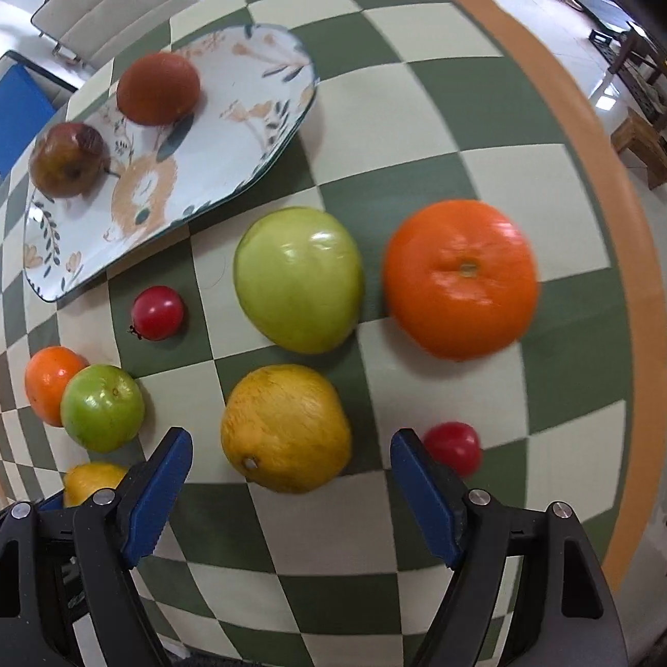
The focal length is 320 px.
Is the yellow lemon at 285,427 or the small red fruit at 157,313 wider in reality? The yellow lemon.
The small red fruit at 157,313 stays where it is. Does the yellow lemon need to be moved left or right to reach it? Left.
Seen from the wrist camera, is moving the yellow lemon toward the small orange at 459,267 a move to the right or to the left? Right.
